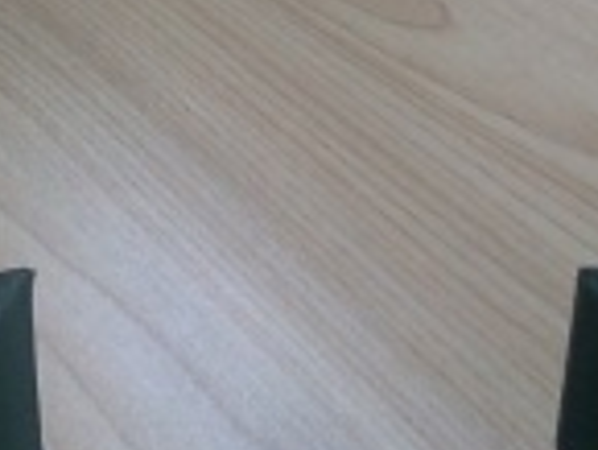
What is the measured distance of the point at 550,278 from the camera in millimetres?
162

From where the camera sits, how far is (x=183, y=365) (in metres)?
0.146

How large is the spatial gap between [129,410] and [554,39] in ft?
0.399

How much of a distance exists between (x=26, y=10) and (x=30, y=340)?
0.382 ft

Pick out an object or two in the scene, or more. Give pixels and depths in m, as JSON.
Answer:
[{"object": "bare tabletop", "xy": [348, 47], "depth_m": 0.193}]

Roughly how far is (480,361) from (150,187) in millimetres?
67

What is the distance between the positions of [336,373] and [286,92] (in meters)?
0.063

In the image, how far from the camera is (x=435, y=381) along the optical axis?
148 mm

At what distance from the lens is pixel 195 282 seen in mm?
156

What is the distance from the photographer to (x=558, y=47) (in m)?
0.197

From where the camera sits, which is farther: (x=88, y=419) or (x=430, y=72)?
(x=430, y=72)

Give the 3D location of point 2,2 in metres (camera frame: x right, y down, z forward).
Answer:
(-0.065, -0.049, 0.194)

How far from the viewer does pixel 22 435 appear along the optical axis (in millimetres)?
93

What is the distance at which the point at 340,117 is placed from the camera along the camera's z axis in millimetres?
181

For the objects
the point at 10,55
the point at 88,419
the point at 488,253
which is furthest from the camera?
the point at 10,55

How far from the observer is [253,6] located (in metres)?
0.198

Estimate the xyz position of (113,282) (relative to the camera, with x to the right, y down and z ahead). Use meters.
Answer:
(-0.033, 0.010, 0.154)

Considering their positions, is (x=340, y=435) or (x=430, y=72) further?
(x=430, y=72)
